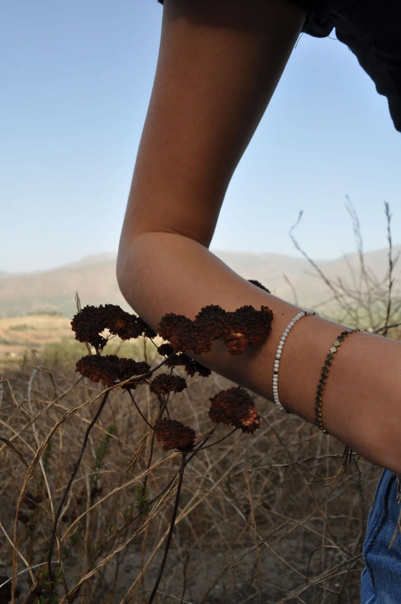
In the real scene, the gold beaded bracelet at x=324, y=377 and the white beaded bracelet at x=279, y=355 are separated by 3.4 centimetres, point to point.
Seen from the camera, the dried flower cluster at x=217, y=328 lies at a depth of 48.8 centimetres.
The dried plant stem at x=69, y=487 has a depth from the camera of 53.3 centimetres.
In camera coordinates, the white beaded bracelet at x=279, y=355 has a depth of 52.2 centimetres.
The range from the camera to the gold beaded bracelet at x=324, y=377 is 50.5 centimetres.
